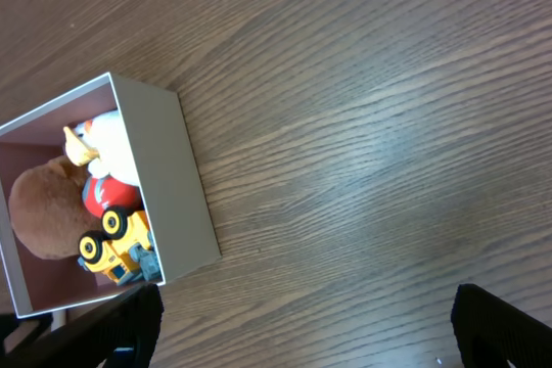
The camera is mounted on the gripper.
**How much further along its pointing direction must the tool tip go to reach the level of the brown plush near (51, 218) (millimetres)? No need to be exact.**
About 219 millimetres

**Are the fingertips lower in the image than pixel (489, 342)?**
No

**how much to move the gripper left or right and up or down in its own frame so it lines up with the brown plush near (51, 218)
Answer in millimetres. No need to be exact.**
Left by 259 millimetres / down by 103 millimetres

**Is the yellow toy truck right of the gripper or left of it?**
Left

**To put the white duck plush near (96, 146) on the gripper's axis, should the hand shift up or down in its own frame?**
Down

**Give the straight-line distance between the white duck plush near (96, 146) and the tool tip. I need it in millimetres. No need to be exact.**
About 341 millimetres

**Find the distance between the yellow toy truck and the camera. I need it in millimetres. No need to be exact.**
About 336 millimetres

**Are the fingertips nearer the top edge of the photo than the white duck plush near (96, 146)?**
No

